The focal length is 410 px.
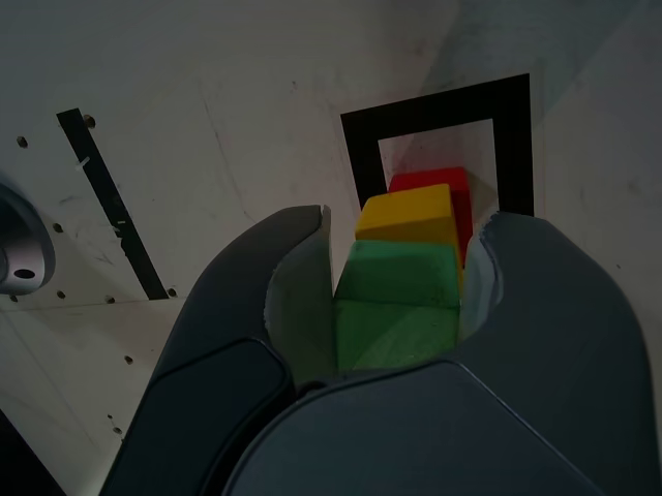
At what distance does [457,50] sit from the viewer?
20.0cm

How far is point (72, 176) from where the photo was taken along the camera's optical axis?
0.952 feet

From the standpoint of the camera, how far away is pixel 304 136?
0.24 m

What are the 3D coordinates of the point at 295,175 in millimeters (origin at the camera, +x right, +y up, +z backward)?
(-20, 46, -251)

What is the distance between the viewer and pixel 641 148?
20.1 cm

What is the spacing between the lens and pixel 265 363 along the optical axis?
0.07m

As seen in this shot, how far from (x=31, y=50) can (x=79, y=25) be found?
0.04 m

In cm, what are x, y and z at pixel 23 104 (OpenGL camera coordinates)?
(-20.7, 9.8, -27.2)

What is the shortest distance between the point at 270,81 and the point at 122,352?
28.3cm

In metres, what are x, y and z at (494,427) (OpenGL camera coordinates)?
(0.022, -0.024, -0.053)

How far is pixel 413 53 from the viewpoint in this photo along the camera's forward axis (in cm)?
20.5

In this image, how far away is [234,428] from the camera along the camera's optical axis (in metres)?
0.06

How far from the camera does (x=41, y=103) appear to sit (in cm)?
26.9

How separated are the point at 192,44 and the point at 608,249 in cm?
26.4

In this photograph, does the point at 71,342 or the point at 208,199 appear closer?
the point at 208,199

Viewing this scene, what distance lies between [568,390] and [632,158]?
20.2 centimetres

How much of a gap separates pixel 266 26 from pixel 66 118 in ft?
0.51

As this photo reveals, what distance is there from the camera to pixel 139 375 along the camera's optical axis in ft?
1.24

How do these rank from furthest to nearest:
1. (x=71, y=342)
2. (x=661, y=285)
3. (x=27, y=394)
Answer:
(x=27, y=394) > (x=71, y=342) > (x=661, y=285)

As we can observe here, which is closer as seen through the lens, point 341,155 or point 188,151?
point 341,155

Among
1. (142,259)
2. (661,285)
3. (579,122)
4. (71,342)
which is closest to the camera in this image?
(579,122)

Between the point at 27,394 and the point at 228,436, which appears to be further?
the point at 27,394

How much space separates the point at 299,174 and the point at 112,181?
0.457 feet
